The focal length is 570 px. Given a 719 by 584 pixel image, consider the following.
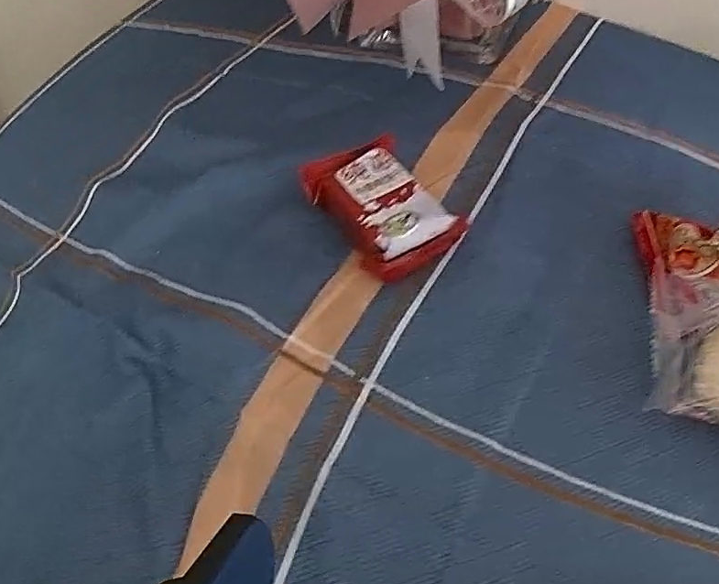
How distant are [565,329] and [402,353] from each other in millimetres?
76

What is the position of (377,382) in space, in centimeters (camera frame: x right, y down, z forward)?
(0.8, 3.9, 24.2)

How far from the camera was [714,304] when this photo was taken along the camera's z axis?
0.196 metres

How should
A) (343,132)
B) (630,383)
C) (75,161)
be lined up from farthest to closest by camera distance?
(75,161)
(343,132)
(630,383)

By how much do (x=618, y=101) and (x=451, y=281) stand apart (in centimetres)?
19.5

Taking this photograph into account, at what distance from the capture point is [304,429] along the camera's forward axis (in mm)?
233

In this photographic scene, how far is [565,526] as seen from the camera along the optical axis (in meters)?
0.195

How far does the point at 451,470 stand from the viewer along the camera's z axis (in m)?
0.216

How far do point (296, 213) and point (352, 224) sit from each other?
4.6cm

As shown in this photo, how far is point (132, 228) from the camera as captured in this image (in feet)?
1.042

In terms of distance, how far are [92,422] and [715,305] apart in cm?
28.6

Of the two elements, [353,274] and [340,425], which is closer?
[340,425]

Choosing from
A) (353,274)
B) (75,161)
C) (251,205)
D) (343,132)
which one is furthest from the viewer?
(75,161)

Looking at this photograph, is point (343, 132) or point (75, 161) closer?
point (343, 132)

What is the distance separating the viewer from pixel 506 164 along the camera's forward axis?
1.014ft

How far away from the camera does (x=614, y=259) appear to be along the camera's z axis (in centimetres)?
26.4

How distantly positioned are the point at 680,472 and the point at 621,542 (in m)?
0.042

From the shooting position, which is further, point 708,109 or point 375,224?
point 708,109

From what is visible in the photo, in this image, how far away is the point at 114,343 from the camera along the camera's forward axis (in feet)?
0.885

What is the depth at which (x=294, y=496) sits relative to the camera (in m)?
0.217

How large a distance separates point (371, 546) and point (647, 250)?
0.640 feet

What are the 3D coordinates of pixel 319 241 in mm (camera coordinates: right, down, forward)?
(-21, -26, 292)

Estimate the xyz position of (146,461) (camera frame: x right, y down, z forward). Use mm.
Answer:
(-99, 71, 232)
